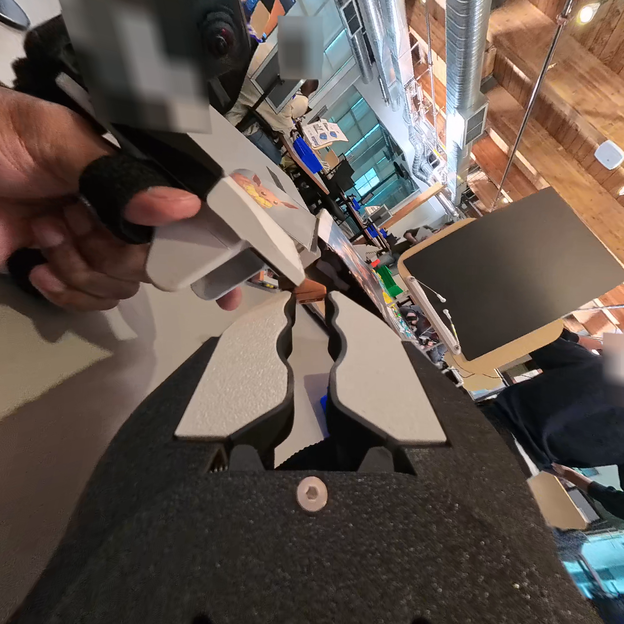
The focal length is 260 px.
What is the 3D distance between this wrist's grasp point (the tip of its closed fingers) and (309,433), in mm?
197

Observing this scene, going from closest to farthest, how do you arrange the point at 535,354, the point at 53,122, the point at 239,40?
the point at 53,122 < the point at 239,40 < the point at 535,354

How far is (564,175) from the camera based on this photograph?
3585 millimetres

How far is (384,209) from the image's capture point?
400.3 centimetres

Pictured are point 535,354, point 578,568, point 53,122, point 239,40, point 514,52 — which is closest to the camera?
point 53,122

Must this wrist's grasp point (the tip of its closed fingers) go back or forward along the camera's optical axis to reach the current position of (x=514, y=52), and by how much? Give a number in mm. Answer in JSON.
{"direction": "forward", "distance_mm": 2725}

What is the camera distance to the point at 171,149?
105mm

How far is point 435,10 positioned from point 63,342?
21.267 ft

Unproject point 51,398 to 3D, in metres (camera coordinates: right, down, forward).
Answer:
(-0.134, 0.045, 0.135)

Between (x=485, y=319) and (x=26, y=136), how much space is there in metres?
0.721

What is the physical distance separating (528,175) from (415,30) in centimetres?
319.3

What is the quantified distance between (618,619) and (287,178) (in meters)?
3.559

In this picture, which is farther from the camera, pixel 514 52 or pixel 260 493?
pixel 514 52

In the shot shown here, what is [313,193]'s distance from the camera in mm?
4484

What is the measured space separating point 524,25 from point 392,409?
477.6cm

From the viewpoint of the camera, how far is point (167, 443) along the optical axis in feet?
0.202

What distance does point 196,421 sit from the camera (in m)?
0.066

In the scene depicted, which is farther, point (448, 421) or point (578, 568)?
point (578, 568)

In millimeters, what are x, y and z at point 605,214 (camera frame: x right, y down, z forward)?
(3794, -1267, 3386)

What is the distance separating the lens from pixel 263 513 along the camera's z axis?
0.154 feet

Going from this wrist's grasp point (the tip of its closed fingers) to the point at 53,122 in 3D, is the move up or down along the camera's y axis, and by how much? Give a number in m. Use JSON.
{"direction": "up", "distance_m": 0.065}

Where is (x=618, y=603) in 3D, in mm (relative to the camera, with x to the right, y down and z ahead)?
(2194, 2082, 1871)

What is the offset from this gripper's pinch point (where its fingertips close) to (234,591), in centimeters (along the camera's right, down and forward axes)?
(-1.1, 5.0, -10.5)

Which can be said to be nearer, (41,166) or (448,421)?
(448,421)

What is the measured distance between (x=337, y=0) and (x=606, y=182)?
564.1 centimetres

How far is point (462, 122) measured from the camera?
11.977ft

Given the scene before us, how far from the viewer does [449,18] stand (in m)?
2.690
